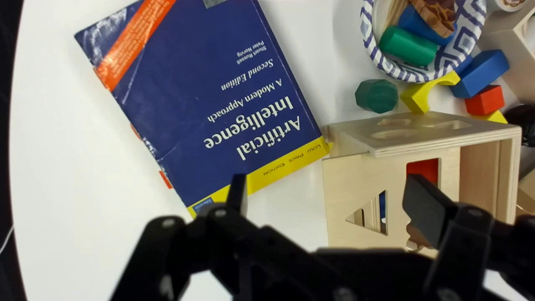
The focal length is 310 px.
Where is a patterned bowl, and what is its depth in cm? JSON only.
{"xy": [400, 72], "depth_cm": 36.5}
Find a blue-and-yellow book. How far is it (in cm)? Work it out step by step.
Location: (184, 54)
Edge pixels: (134, 128), (281, 52)
Span in pixels = sqrt((281 - 134)**2 + (128 - 52)**2) = 165 px
Actual span ~ 18.3 cm
Distance from the camera = focal length * actual span / span in pixels = 310 * 18.3 / 165 = 34.4 cm
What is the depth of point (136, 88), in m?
0.33
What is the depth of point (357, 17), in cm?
38.4
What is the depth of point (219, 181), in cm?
36.5
